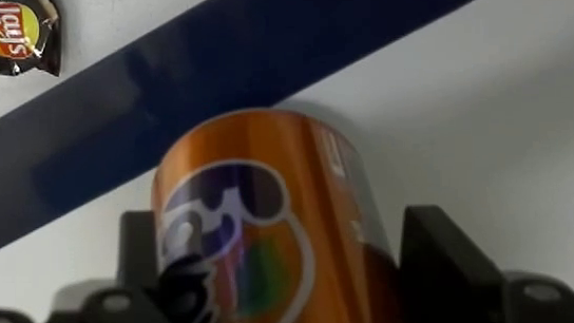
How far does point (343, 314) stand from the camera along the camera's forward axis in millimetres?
144

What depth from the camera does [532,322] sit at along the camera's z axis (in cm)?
12.7

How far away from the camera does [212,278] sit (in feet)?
0.481

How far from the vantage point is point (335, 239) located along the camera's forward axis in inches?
6.21

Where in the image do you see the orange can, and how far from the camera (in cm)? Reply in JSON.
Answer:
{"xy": [270, 272], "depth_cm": 14.7}

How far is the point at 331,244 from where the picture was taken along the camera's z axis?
0.156 meters

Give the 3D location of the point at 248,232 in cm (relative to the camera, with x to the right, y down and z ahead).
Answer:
(-0.8, 1.4, 15.3)

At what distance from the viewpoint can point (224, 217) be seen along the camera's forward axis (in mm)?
157

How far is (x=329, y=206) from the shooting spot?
6.46 inches

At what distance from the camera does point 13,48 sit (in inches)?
31.85
